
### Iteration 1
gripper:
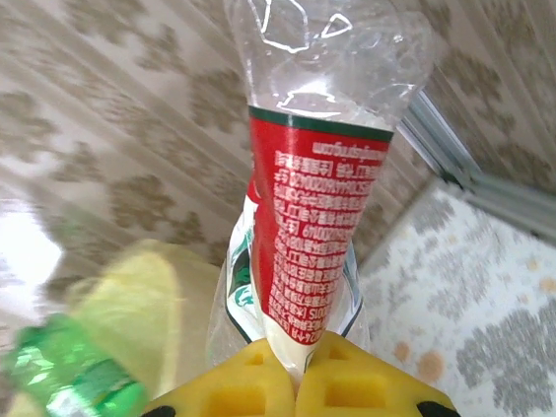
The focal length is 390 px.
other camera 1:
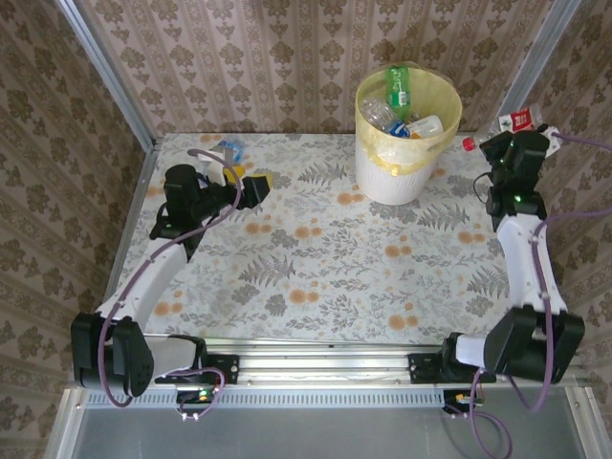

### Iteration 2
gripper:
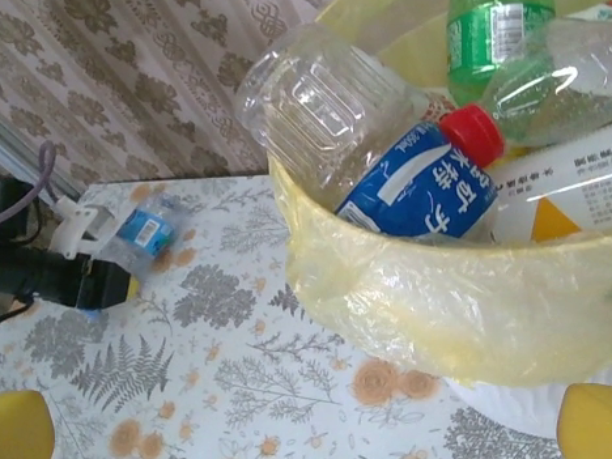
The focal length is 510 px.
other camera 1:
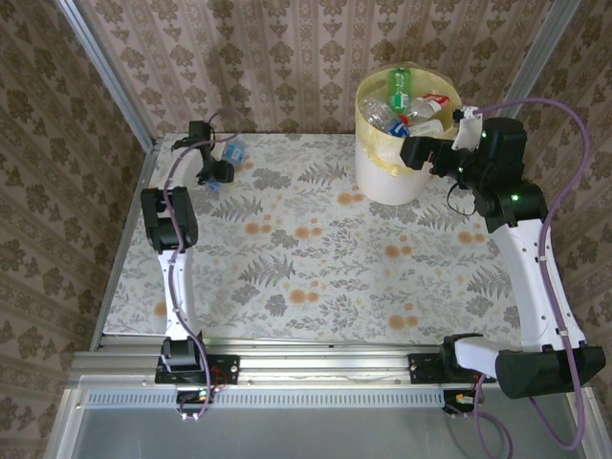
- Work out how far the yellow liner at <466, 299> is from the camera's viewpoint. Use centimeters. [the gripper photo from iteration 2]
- 18.7 centimetres.
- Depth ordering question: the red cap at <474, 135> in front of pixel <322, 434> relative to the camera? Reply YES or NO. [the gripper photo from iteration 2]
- YES.
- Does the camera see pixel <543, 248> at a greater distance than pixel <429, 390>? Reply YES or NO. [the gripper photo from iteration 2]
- NO.
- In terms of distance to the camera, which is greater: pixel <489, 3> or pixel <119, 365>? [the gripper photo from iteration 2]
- Pixel <119, 365>.
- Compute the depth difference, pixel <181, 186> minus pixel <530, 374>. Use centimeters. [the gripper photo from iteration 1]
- 11.2 centimetres.
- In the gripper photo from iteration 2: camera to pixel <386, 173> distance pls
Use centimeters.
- 21.7 centimetres.
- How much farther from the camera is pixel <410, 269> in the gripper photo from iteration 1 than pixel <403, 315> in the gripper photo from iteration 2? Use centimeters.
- 27.6 centimetres.
